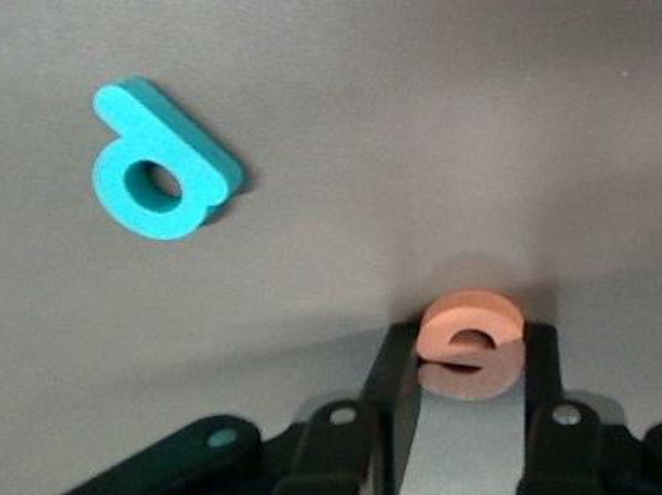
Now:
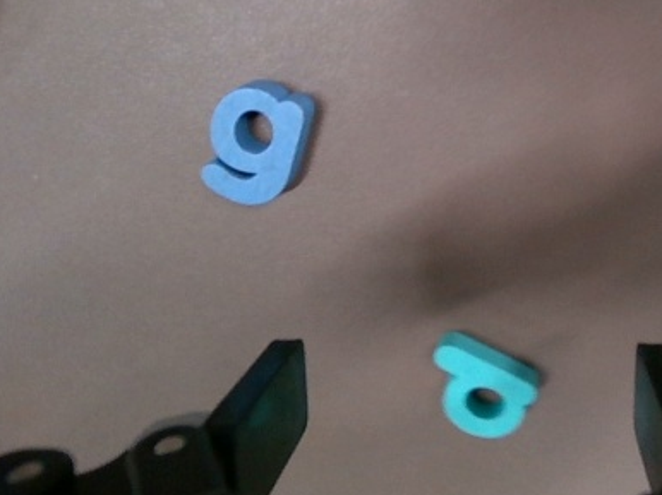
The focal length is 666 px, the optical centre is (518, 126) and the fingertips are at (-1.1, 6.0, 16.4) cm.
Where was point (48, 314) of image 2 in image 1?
out of view
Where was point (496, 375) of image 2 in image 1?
[180, 152]
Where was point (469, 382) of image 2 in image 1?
[137, 150]
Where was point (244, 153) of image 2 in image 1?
out of view
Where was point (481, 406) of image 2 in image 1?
[147, 189]
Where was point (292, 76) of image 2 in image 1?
out of view
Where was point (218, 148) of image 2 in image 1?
out of view
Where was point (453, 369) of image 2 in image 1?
[119, 124]
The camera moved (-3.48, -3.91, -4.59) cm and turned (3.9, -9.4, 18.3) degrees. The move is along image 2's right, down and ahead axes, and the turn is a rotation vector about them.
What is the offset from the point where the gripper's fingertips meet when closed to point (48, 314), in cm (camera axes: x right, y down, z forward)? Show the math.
Same point in image 1: out of view, so can't triangulate
Estimated depth ≈ 20.2 cm
Right of the camera ≈ -14.4 cm
Down from the camera ≈ 5.8 cm
From the fingertips = (right, down, depth) - fingertips = (-14.4, 5.8, 20.2) - (-1.1, 6.0, 16.4) = (-13.3, -0.2, 3.8) cm
Is that point where the fingertips would close? no
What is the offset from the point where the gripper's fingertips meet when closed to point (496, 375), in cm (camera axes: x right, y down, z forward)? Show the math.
Same point in image 1: (180, 152)
Lens distortion: small
Without the rotation = (180, 152) rotated by (-3.9, 9.4, -18.3) degrees = (334, 277)
Parallax in x = 334 - 496 = -162 px
Pixels from centre = 334 - 518 = -184 px
Depth = (focal length · move right - pixels from centre · move ahead) / parallax = (666 · (-3.48) - (-184) · (-4.59)) / (-162) = (-2317.68 - 844.56) / (-162) = -3162.24 / (-162) = 19.5 cm
Right of the camera = (x - centre x) · depth / focal length = (496 - 518) · 19.5 / 666 = -0.6 cm
Down from the camera = (y - centre y) · depth / focal length = (375 - 126) · 19.5 / 666 = 7.3 cm
From the fingertips = (right, down, depth) - fingertips = (-0.6, 7.3, 19.5) - (-1.1, 6.0, 16.4) = (0.5, 1.3, 3.1) cm
Is that point where the fingertips would close? no
